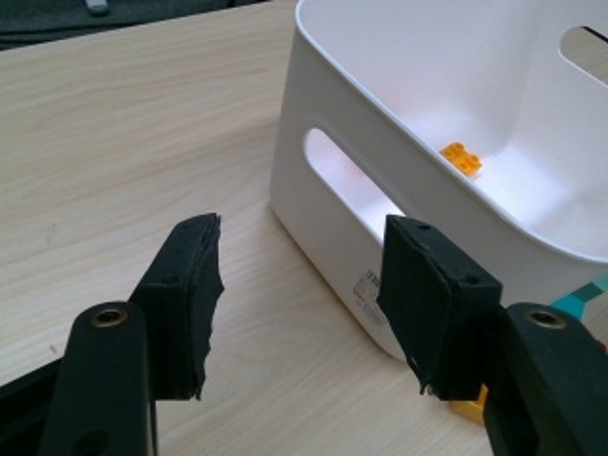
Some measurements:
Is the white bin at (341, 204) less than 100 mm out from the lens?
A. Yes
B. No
B
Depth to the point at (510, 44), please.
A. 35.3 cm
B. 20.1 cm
A
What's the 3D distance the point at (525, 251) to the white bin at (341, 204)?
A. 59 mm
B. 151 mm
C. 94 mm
C
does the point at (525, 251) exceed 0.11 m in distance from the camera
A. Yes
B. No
A
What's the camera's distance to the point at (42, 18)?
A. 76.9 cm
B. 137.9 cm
B
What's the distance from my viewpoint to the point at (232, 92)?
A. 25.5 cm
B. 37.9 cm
B
